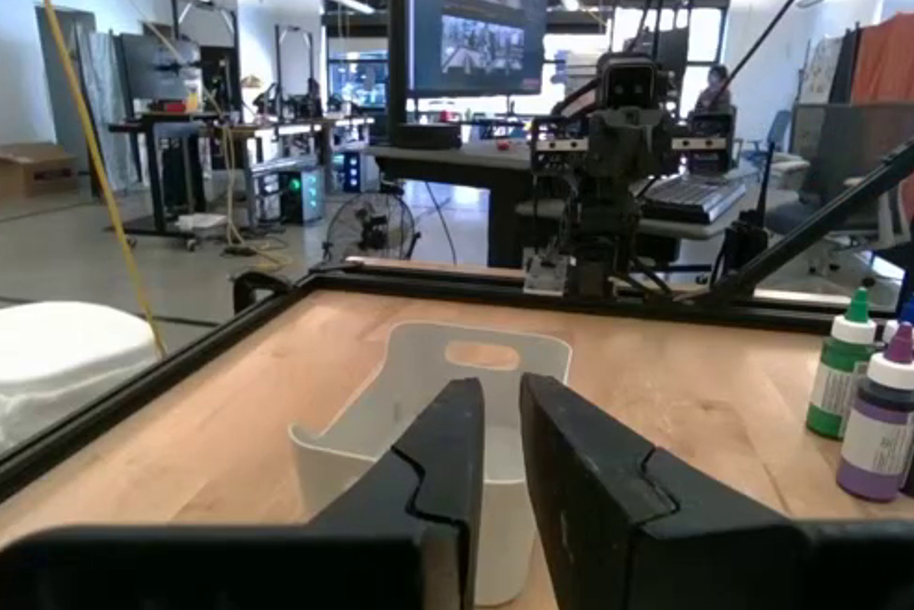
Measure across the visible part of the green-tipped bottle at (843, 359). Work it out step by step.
Real size: about 11.4 cm
Edge pixels: (817, 431), (867, 299)
Apparent size = sqrt((867 - 817)^2 + (431 - 299)^2) = 141 px
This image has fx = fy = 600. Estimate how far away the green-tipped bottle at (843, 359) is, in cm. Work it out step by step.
Depth = focal length * real size / apparent size = 600 * 11.4 / 141 = 48.5 cm
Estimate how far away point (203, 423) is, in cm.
49.8
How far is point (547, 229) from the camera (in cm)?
122.0
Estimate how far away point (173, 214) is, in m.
4.474
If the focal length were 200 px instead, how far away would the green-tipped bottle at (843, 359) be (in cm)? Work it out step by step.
Depth = focal length * real size / apparent size = 200 * 11.4 / 141 = 16.2 cm
